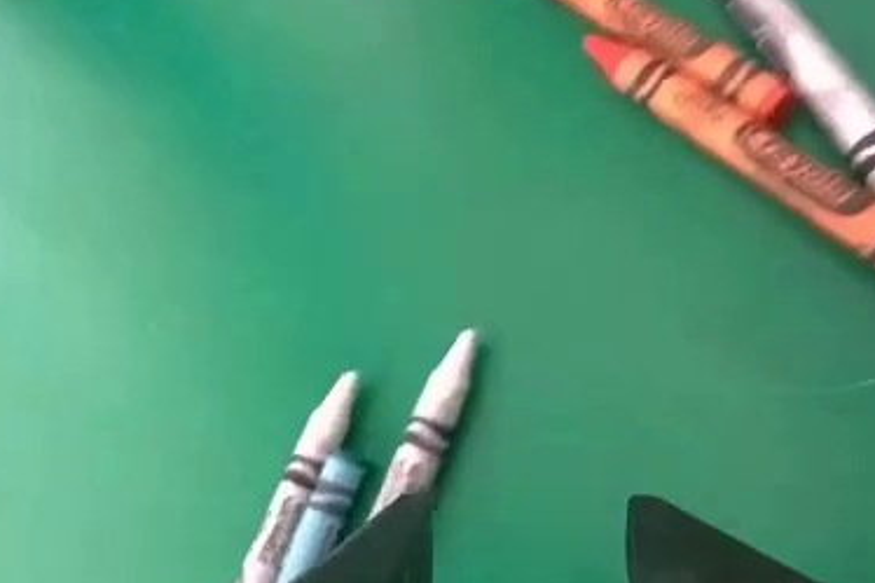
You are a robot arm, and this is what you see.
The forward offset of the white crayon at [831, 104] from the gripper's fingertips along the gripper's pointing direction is 48 millimeters.
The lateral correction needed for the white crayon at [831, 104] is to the right.
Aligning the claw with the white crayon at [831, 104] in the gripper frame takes 56 millimeters right and 58 millimeters up.
